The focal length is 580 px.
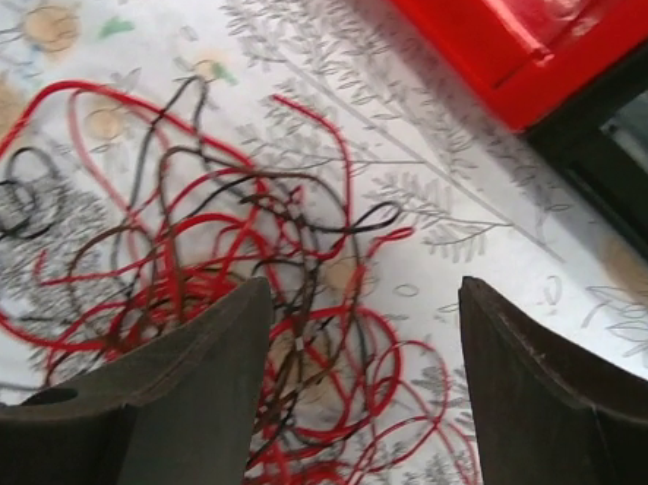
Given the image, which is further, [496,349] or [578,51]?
[578,51]

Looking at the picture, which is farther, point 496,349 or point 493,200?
point 493,200

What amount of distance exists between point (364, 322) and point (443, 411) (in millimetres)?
45

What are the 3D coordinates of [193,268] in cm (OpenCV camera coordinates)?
(-4.7, 0.9, 21.6)

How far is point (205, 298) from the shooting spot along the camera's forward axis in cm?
21.6

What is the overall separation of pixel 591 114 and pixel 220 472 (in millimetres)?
132

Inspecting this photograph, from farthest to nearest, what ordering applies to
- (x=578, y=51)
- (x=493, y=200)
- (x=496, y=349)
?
(x=493, y=200), (x=578, y=51), (x=496, y=349)

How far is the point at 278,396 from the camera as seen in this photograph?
219 millimetres

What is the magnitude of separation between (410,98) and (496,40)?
0.048 meters

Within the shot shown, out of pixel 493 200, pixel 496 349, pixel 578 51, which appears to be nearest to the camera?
pixel 496 349

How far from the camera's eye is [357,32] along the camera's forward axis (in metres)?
0.204

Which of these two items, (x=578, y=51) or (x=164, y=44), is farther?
(x=164, y=44)

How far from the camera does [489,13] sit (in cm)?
15.8

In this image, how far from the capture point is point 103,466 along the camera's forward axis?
6.0cm

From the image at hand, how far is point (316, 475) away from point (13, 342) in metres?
0.123

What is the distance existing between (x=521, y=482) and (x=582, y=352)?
23mm

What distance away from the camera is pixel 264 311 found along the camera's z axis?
137 mm

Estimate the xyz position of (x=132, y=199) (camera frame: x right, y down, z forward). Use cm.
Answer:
(-7.0, -1.6, 21.5)

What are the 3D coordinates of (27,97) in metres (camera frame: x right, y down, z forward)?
(-0.107, -0.053, 0.213)

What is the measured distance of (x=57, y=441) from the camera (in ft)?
0.169

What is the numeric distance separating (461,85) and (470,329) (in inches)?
4.16

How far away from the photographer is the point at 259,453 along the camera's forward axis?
0.718ft

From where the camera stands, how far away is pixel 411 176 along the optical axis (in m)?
0.208
